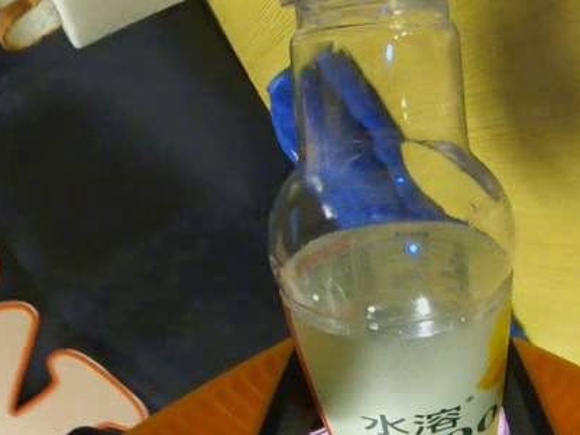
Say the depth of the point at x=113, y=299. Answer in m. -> Looks like 0.437 m.
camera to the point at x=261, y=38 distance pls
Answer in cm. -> Estimated at 39.4 cm.
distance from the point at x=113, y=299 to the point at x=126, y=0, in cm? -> Somewhere around 30.6 cm.
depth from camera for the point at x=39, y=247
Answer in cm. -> I'd say 40.9 cm.
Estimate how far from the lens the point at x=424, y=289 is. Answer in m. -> Estimated at 0.088 m.
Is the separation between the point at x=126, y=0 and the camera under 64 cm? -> Yes
